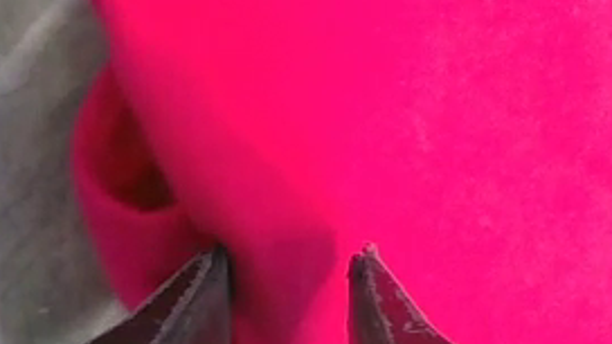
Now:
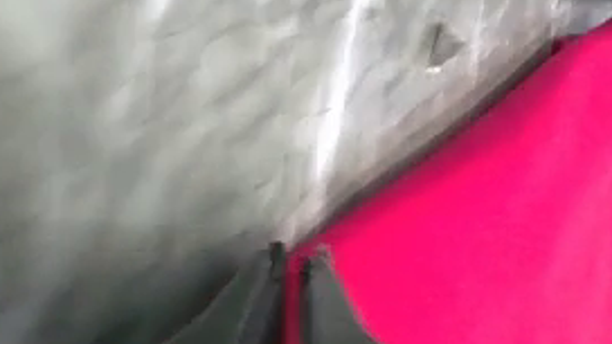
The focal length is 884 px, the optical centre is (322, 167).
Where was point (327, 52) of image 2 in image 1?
out of view
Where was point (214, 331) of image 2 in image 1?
on the gripper
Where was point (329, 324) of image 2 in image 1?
on the gripper
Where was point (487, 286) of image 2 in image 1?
out of view
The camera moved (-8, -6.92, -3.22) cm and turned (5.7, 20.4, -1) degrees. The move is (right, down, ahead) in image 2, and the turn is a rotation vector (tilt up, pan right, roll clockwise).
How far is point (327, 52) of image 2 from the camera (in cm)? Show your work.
Same point in image 1: out of view, so can't triangulate
Depth ≈ 16.4 cm
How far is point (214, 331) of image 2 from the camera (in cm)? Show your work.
Same point in image 1: it moves with the camera, so can't triangulate
Depth ≈ 10.5 cm
